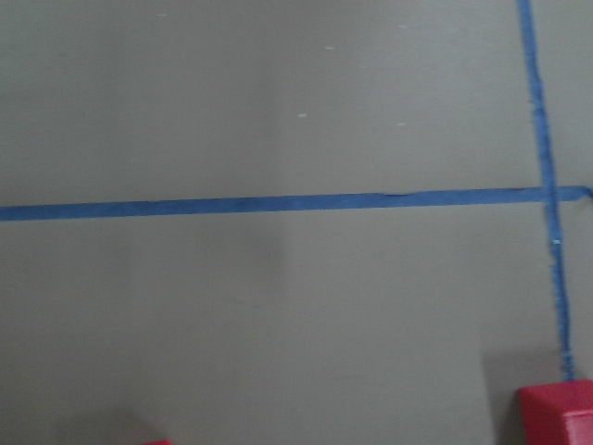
How far off is the spot at (175, 186) from whoever took this picture?
28.1 cm.
Would the spot at (577, 32) be more than 20 cm from the camera in this shot?
Yes.
How much is the distance from the spot at (350, 217) to the spot at (175, 186)?
11.6 cm.
Is the spot at (86, 98) less than 60 cm away from where the picture was taken?
Yes.
In three-dimensional space, how far apart are the spot at (198, 46) and the spot at (577, 32)?
25.4 cm.
If I'm looking through this camera, how far away is the spot at (350, 217)?
27.8 cm.
what is distance of the spot at (388, 399) to the camera
26.7 cm.
